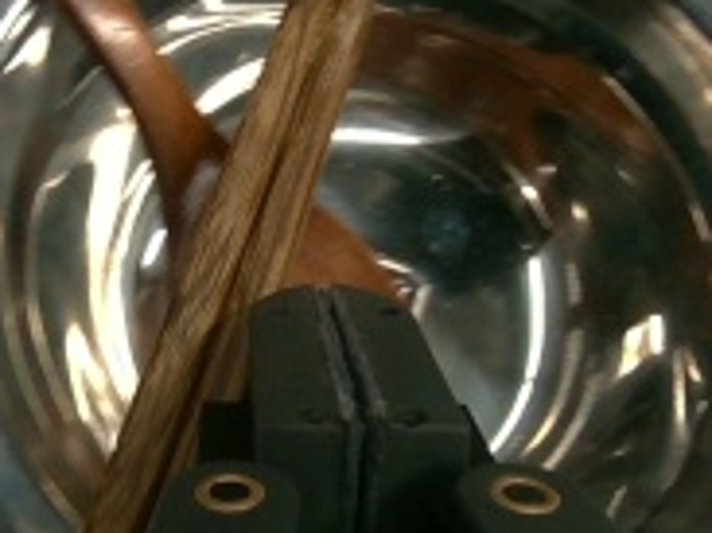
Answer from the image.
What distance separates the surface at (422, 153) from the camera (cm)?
17.3 cm
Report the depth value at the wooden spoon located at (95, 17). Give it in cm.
11.7 cm
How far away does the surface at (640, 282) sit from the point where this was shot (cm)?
15.5 cm
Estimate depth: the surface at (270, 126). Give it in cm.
12.2 cm
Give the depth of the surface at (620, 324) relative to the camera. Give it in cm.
15.8 cm
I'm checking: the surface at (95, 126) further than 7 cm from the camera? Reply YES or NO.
YES
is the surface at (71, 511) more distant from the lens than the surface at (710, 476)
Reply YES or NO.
NO
